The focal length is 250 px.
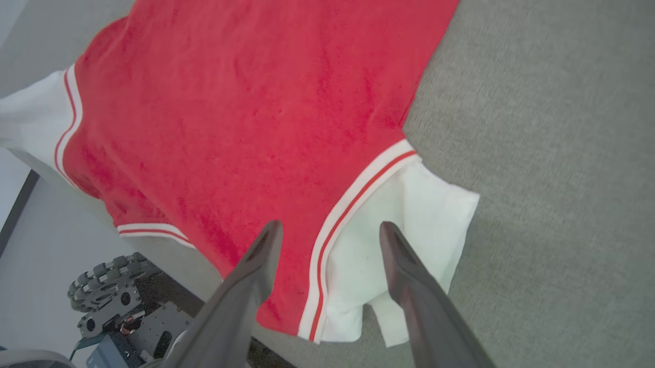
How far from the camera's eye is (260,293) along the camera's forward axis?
3.26 inches

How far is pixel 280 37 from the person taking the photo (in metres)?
0.209

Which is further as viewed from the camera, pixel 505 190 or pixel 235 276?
pixel 505 190

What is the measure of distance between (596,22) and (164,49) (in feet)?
1.148

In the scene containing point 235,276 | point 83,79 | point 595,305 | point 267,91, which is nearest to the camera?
point 235,276

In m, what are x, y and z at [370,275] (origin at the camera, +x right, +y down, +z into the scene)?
(0.030, 0.062, 0.173)

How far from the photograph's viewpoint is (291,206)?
20.1 centimetres

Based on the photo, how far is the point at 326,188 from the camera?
0.194m

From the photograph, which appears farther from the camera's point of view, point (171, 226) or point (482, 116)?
point (171, 226)

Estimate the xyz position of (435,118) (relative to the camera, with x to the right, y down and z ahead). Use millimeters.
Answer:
(74, -45, 171)

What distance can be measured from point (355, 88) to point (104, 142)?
9.80 inches

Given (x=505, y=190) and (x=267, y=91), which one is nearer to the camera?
(x=505, y=190)

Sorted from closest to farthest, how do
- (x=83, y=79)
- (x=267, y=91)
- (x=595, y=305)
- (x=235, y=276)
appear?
(x=235, y=276) → (x=595, y=305) → (x=267, y=91) → (x=83, y=79)

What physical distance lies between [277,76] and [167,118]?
112 mm

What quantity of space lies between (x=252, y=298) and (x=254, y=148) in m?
0.153

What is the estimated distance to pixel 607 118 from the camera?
0.149 metres

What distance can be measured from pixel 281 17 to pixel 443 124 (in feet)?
0.524

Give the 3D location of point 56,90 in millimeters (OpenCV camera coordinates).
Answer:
(-304, -107, 271)

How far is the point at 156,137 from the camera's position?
0.762ft

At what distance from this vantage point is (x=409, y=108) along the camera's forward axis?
177 millimetres

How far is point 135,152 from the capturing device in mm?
237

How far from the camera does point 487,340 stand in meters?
0.151

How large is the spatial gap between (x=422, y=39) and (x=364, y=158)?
0.096 meters
